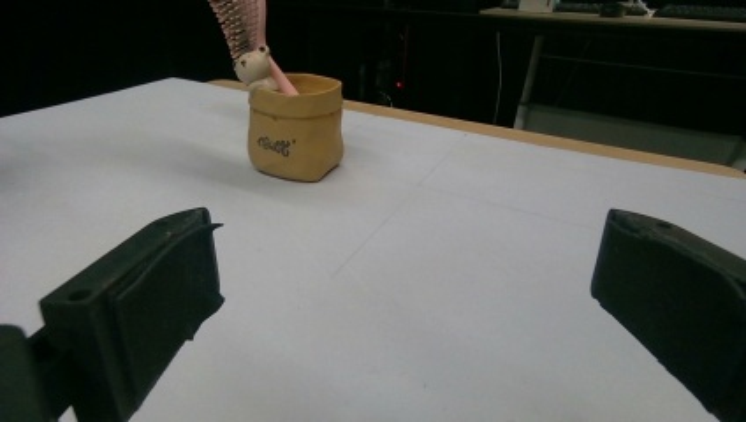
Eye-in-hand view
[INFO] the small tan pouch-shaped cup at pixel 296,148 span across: 0.075 meters
